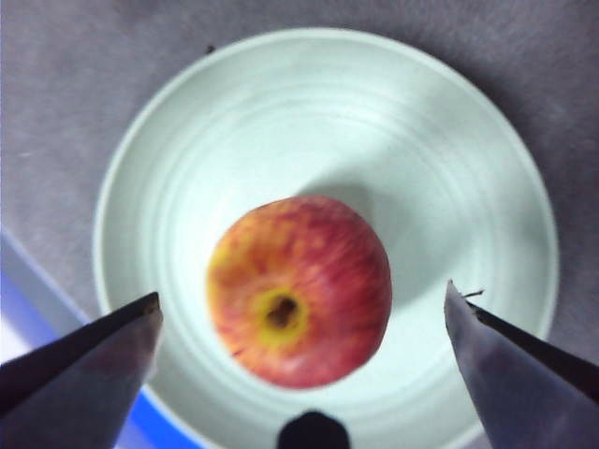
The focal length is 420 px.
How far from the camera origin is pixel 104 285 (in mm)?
195

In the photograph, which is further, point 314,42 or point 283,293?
point 314,42

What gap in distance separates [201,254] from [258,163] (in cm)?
5.3

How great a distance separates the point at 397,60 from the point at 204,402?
17.9 cm

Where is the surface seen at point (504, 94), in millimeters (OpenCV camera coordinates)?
(83, -54, 178)

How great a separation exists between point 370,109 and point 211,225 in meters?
0.091

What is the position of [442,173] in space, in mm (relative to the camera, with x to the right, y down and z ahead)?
(58, -21, 182)

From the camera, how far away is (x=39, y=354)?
8.8 cm

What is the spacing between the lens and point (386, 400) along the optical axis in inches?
7.82

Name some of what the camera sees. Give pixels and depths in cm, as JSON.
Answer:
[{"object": "apple", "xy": [297, 303], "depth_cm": 13.6}]

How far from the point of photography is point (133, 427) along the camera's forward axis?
24.8 cm

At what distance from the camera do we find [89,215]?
21.9 cm

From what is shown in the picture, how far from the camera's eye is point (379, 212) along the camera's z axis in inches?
7.59

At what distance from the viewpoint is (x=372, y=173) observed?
18.9cm

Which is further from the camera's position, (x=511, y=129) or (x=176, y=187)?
(x=176, y=187)

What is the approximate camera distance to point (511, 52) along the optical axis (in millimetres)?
175

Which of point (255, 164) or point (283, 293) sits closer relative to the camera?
point (283, 293)

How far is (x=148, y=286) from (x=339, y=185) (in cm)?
10.4
